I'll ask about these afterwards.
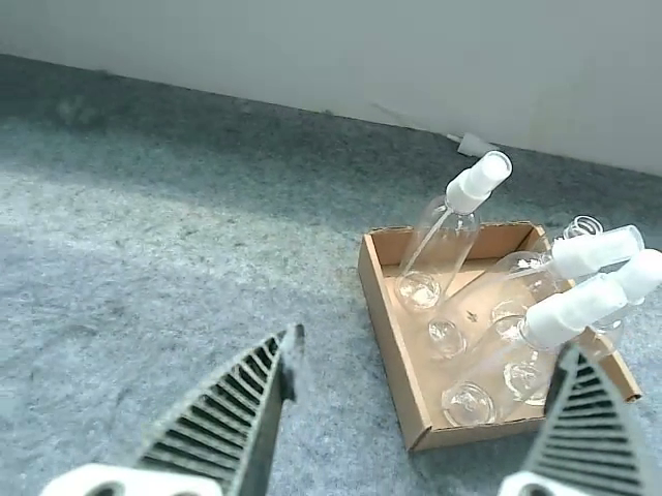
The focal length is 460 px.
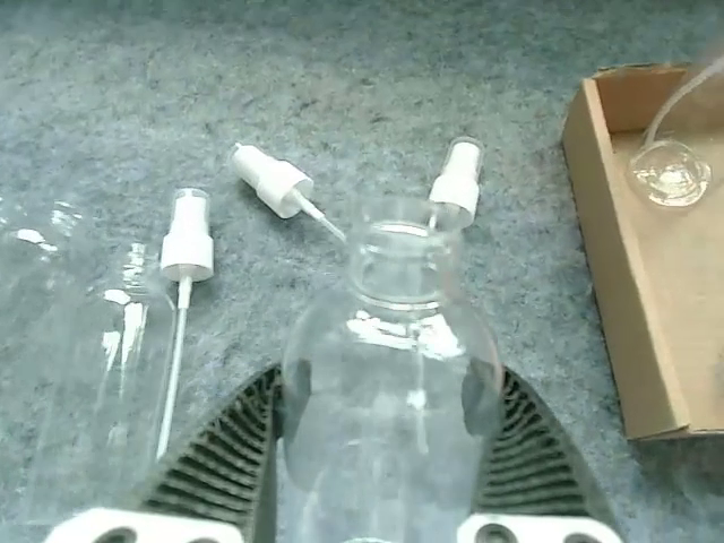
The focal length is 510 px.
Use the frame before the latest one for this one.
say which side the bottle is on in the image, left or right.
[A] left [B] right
B
